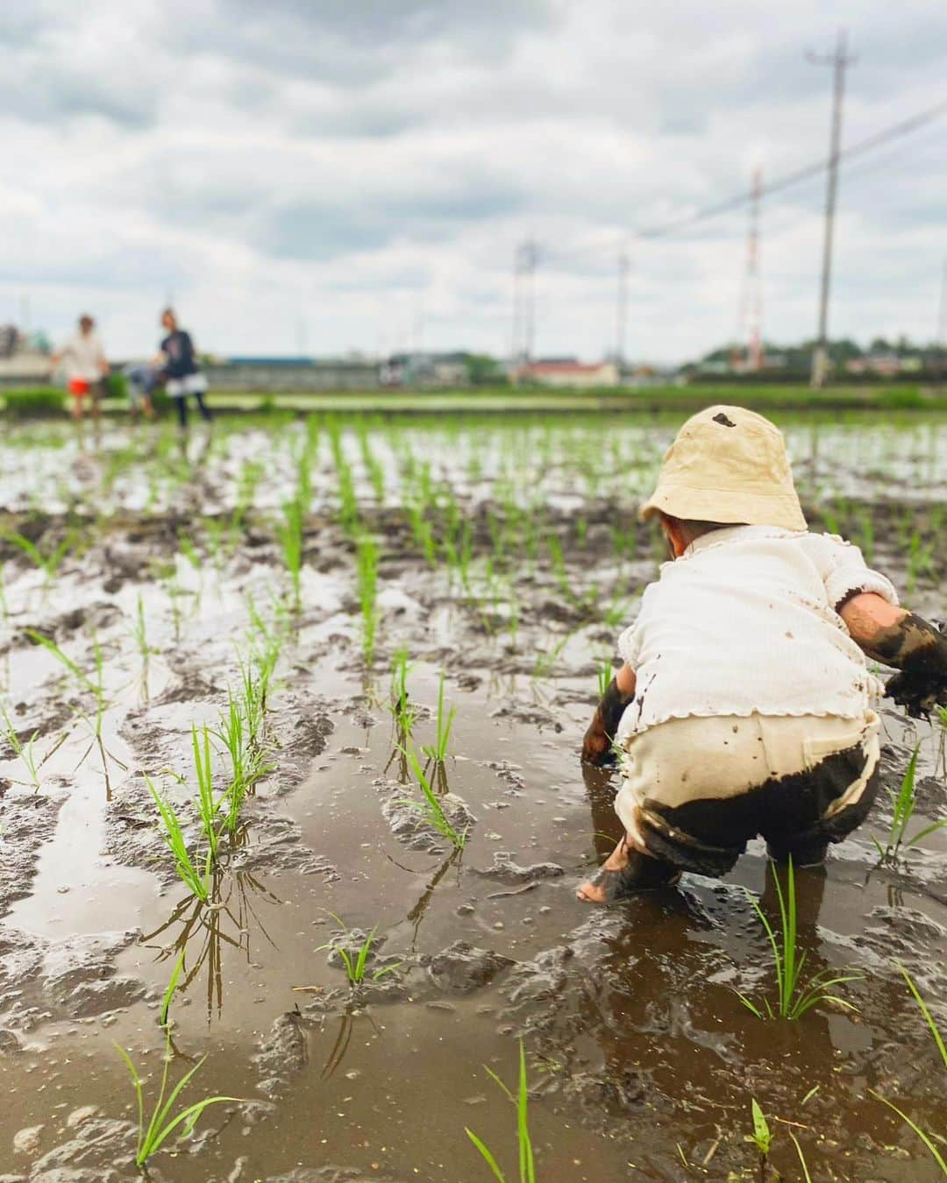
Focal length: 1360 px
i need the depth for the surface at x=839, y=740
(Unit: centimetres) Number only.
155
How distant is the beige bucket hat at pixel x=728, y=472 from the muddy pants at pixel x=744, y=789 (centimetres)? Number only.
40
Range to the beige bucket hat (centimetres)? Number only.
169
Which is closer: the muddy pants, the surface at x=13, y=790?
muddy pants
